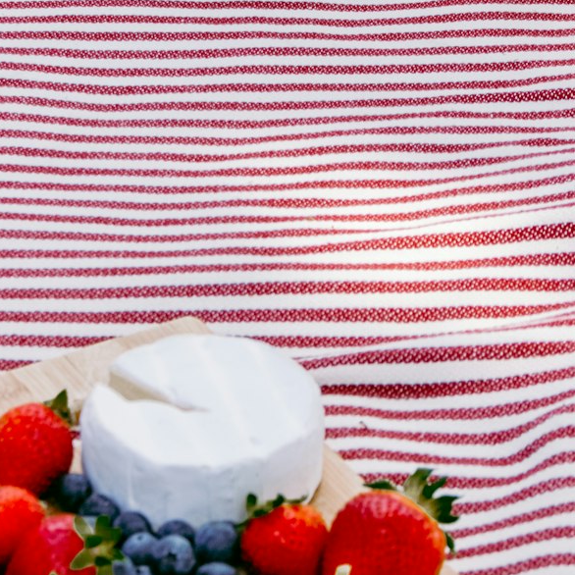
Operator: Using depth, how far is the spot at pixel (257,253) from the white rind cheese located at (202,429) (meters)?
Robot: 0.184 m
Operator: Range to the white rind cheese located at (202,429) (meters)?
Robot: 0.827 m
Operator: Report the depth value at the spot at pixel (257,253). (Unit: meters)
Robot: 1.003 m
Operator: Distance of the spot at pixel (552,54) from camera < 2.7 m? Return a boolean.
Robot: true
Operator: Looking at this photo, what's the depth of the spot at pixel (163,22) (meters)?
Robot: 1.141 m
